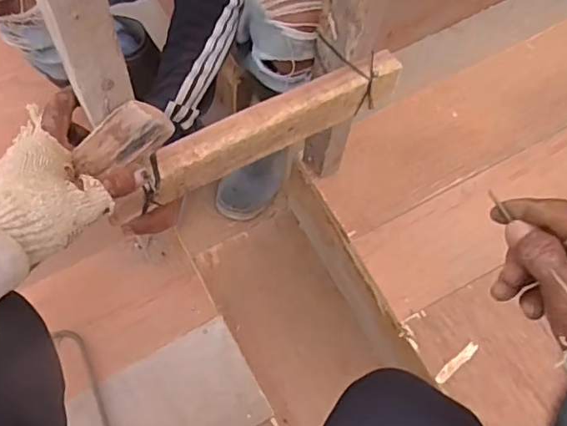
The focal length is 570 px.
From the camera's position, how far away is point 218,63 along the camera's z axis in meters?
0.669

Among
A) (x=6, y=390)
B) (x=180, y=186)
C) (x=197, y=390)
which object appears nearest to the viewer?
(x=6, y=390)

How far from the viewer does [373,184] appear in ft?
2.721

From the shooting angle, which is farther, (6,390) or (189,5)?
(189,5)

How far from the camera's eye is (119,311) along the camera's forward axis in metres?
0.735

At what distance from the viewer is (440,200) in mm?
824

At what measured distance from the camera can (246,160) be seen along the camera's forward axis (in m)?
0.573

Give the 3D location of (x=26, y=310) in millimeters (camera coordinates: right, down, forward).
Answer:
(-211, 80, 458)

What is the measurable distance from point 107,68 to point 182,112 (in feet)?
0.890

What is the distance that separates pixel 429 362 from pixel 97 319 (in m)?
0.429

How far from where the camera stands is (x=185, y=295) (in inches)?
29.66

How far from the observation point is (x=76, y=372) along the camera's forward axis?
2.316 feet

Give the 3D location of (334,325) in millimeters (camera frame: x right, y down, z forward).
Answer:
(84, 185, 953)

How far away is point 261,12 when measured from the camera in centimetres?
61.0

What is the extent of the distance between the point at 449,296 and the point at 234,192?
0.415 m

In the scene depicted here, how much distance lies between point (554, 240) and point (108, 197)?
0.317m

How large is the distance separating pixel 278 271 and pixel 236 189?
0.530ft

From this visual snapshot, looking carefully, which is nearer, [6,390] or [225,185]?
[6,390]

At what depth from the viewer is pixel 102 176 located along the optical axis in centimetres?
44.9

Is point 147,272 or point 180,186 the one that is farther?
point 147,272

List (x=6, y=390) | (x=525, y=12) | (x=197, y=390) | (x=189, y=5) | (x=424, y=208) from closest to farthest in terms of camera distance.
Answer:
(x=6, y=390) → (x=189, y=5) → (x=197, y=390) → (x=424, y=208) → (x=525, y=12)

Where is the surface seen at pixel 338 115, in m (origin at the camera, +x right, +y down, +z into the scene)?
(0.056, -0.100, 0.597)

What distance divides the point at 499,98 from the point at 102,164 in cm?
67.7
